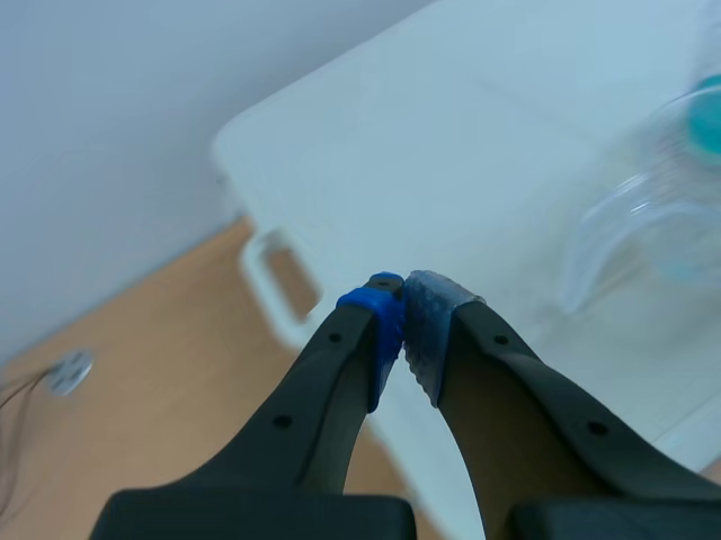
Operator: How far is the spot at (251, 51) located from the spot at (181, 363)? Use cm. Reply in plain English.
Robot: The direct distance between the spot at (251, 51) and the spot at (181, 363) works out to 45.3 cm.
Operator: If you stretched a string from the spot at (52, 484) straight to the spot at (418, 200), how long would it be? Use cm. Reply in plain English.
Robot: Going straight from the spot at (52, 484) to the spot at (418, 200) covers 56.9 cm.
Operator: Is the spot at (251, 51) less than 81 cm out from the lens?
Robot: Yes.
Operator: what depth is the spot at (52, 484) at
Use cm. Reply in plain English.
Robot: Relative to the camera, the spot at (52, 484) sits at a depth of 54.7 cm.
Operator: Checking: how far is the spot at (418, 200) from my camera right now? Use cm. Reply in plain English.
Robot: The spot at (418, 200) is at a depth of 37.8 cm.
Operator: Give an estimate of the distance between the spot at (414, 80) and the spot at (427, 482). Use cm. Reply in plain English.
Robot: The real-world distance between the spot at (414, 80) and the spot at (427, 482) is approximately 41.2 cm.
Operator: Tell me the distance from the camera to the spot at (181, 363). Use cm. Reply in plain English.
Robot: The distance from the camera to the spot at (181, 363) comes out to 60.6 cm.
